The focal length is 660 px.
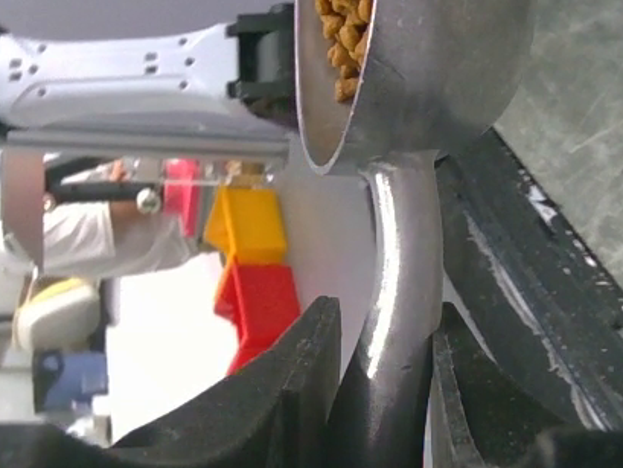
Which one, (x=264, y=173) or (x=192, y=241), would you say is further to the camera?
(x=192, y=241)

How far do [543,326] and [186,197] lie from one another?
3.795ft

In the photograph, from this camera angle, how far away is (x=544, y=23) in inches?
15.99

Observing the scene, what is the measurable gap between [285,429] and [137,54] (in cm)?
48.9

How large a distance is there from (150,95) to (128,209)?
3.521 feet

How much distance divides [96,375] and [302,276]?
7.789ft

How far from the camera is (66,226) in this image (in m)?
1.526

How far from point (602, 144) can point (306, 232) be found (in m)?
0.526

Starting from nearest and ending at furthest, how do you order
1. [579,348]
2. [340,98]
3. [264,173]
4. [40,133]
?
[340,98], [579,348], [40,133], [264,173]

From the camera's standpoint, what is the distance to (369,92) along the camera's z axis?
0.115 meters

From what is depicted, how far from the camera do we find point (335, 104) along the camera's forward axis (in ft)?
0.555

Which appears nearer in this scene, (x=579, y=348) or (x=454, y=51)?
(x=454, y=51)

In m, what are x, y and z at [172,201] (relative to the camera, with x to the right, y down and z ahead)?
(-0.295, -0.070, 1.503)

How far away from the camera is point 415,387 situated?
11.5 cm

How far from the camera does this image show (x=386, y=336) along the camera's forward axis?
119 mm

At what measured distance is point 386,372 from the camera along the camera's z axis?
0.116m

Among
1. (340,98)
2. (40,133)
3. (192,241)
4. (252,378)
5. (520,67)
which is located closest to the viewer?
(252,378)

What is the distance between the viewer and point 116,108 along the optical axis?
0.548 meters

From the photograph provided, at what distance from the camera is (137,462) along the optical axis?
4.4 centimetres

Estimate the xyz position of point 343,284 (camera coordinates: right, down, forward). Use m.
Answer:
(0.037, 0.055, 0.734)

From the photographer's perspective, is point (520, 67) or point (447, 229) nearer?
point (520, 67)

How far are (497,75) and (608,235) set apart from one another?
26.9 cm

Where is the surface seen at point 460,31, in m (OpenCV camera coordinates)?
(0.026, -0.035, 0.112)
